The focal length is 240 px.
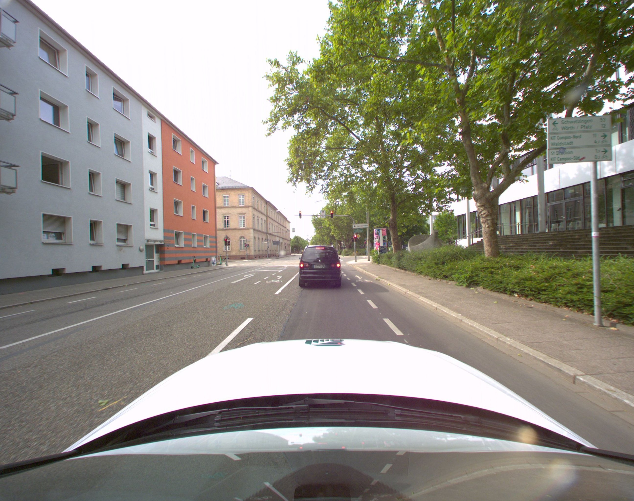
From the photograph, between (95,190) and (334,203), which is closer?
(95,190)

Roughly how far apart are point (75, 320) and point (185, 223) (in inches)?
706

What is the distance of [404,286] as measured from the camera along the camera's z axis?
9068 millimetres

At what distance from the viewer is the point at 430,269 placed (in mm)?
10307

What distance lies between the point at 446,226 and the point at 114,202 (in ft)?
186

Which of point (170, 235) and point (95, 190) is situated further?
point (170, 235)

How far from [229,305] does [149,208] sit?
15.6m

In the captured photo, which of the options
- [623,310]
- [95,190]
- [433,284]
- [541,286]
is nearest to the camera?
[623,310]

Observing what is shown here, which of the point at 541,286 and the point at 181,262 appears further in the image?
the point at 181,262

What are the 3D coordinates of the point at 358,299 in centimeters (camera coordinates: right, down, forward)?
(113, 151, 718)

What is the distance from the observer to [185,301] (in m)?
7.41

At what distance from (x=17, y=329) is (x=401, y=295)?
9544mm

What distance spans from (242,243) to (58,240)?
34.1 meters

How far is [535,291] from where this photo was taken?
5695mm

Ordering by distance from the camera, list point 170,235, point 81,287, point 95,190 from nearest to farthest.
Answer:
point 81,287
point 95,190
point 170,235

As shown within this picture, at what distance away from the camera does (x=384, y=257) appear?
59.8 feet

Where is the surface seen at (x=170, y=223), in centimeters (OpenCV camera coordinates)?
(-1257, -208, 1971)

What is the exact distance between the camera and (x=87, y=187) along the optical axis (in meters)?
12.8

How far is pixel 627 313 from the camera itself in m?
3.84

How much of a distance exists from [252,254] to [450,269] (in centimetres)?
4025

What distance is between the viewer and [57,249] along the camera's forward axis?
439 inches

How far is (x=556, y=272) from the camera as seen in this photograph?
212 inches

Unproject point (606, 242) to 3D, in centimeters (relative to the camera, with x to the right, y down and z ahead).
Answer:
(1208, -28, 1006)
